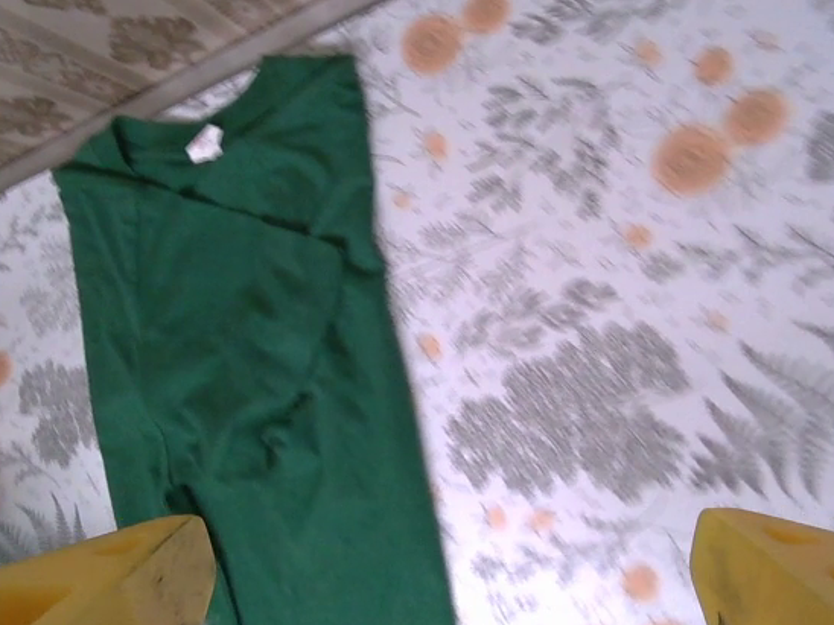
<question>From the camera's view, if a tape measure were pulled out from the gripper to reach the small white label located at 204,137, which way would it extend, left or right?</question>
<answer>left</answer>
<question>After turning this image 90 degrees to the left, is the small white label located at 204,137 in the top or bottom half?</question>
<answer>bottom</answer>
<question>The green t-shirt located at 244,344 would fall on which page of a book spread, left or right, if the image is printed as-is?</question>
<answer>left</answer>
